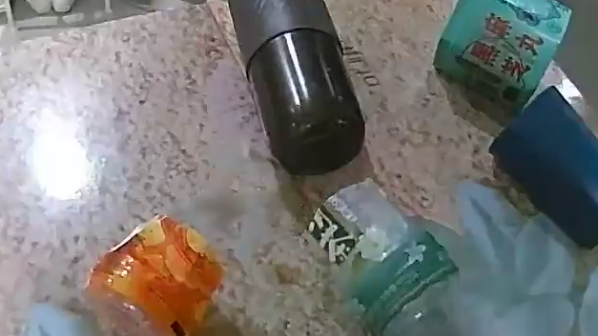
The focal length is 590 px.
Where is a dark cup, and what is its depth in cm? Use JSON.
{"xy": [295, 83], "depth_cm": 38.5}
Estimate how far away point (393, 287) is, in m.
0.32
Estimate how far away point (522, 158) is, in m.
0.42
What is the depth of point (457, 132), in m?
0.48
